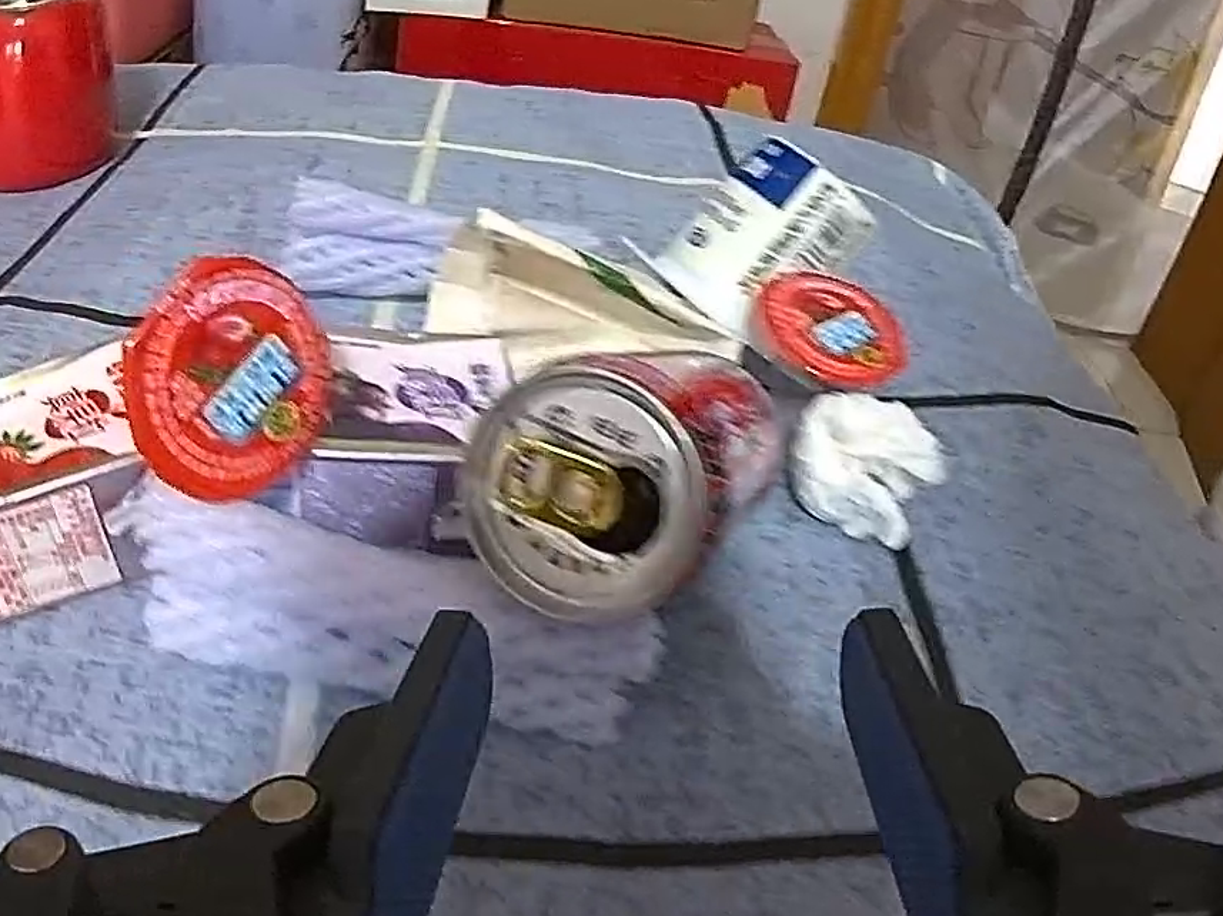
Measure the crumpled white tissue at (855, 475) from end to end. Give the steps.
Physical span ≈ 4.1 cm
Edges: (828, 526), (895, 402)
Apparent span = √((895 − 828)² + (526 − 402)²) = 141 px
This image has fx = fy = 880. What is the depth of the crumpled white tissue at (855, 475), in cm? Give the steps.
Distance from the camera = focal length × physical span ÷ apparent span = 880 × 4.1 ÷ 141 = 25.6 cm
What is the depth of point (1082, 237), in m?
1.464
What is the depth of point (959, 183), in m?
0.536
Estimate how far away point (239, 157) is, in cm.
36.6
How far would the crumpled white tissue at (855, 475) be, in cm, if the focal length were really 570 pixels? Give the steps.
Distance from the camera = focal length × physical span ÷ apparent span = 570 × 4.1 ÷ 141 = 16.6 cm
